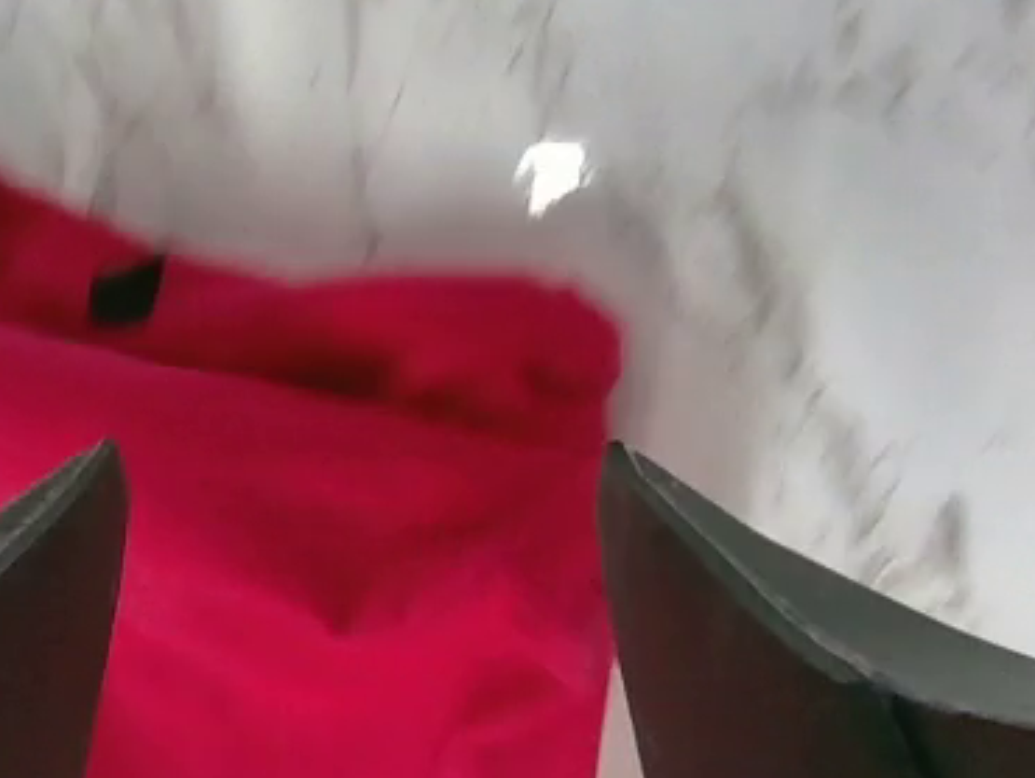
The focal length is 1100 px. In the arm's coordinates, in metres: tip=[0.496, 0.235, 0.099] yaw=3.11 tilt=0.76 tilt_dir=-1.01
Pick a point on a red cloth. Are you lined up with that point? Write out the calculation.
Red cloth: at (342, 771)
Where the gripper would land if lowered straight down: (508, 369)
Error right in the image ≈ -0.030 m
Error up in the image ≈ -0.089 m
Image right, in the arm's axes = (cos(yaw), sin(yaw)) = (cos(3.11), sin(3.11)) = (-1.000, 0.032)
Image up, in the arm's axes = (-sin(yaw), cos(yaw)) = (-0.032, -1.000)
Move = error right × image right + error up × image up = -0.030 × (-1.000, 0.032) + (-0.089) × (-0.032, -1.000) = (0.033, 0.088) m
Goal = tip + move = (0.496, 0.235) + (0.033, 0.088) = (0.529, 0.323) m
Length of the move = √(0.033² + 0.088²) = 0.094 m
Lined up (within 0.02 m)? 0.094 ≥ 0.02, so no
